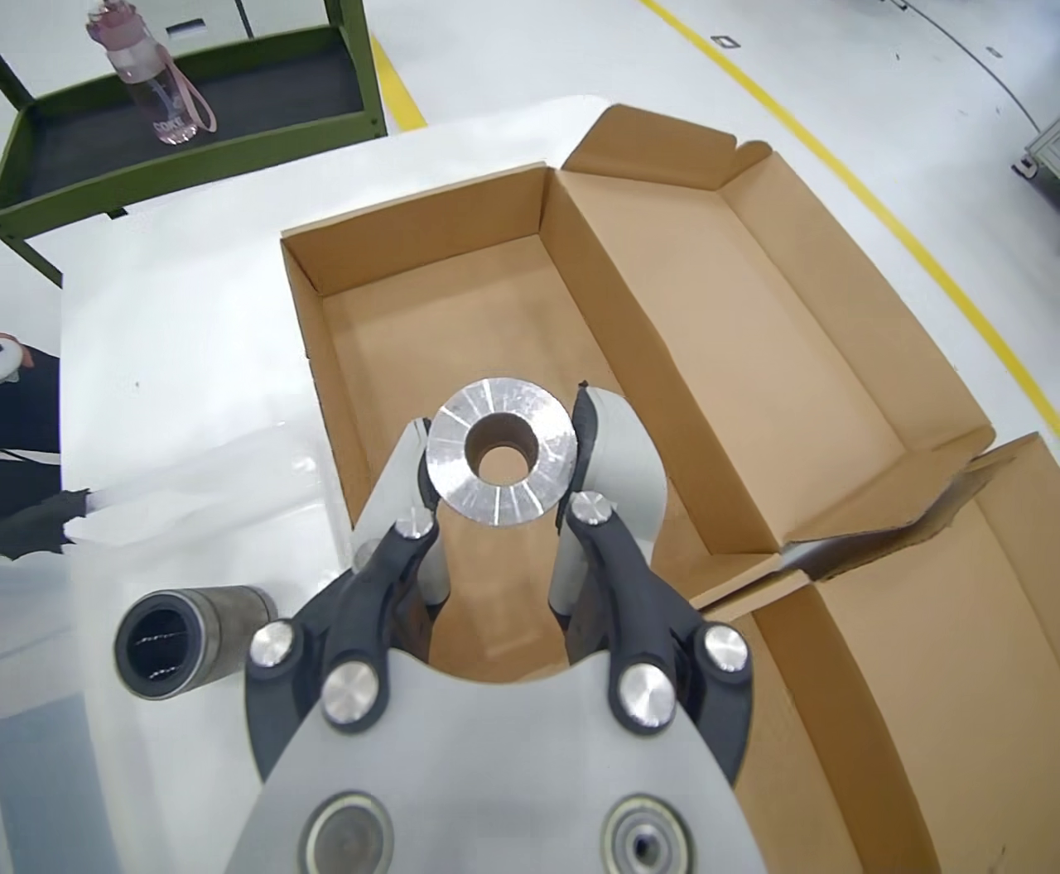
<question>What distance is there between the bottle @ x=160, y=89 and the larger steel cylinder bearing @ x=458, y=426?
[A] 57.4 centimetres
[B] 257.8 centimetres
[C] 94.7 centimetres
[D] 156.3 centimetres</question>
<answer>[C]</answer>
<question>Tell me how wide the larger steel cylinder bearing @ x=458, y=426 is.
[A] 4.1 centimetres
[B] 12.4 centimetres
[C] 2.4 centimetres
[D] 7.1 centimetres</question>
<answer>[A]</answer>
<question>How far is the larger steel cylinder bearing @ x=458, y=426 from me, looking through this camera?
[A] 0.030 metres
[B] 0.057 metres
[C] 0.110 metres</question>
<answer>[C]</answer>
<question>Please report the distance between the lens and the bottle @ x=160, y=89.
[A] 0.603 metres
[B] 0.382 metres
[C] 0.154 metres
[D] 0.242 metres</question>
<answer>[A]</answer>
